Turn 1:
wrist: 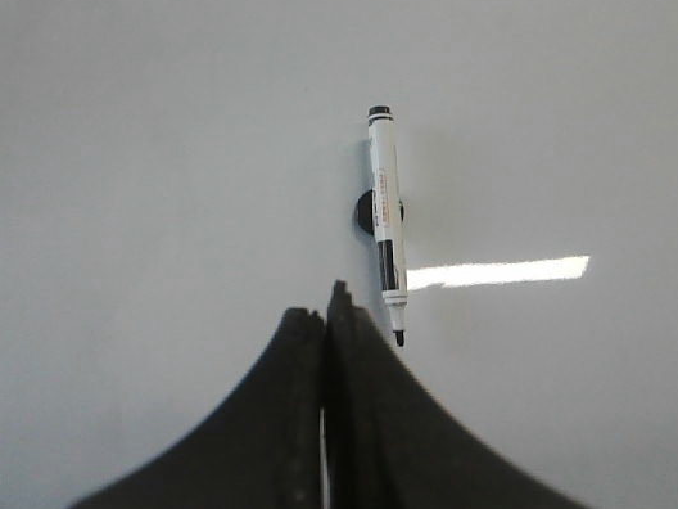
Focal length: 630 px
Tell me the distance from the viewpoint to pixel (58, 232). 381 mm
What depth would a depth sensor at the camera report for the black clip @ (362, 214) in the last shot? 379 mm
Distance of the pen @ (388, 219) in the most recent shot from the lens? 356 mm
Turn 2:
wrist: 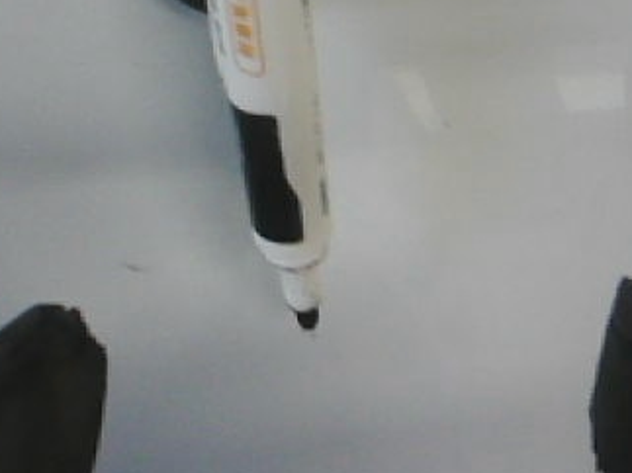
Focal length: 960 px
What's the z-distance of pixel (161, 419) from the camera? 246 mm
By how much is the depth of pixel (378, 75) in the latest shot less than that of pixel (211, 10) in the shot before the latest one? 223 mm
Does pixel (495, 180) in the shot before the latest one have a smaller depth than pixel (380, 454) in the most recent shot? nope
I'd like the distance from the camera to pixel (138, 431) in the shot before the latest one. 365 mm
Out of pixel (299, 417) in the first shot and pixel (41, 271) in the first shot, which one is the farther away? pixel (41, 271) in the first shot
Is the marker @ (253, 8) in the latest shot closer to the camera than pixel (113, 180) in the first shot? yep
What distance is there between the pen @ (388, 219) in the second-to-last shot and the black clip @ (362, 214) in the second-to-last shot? 27 mm
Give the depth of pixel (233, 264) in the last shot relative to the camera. 211 mm
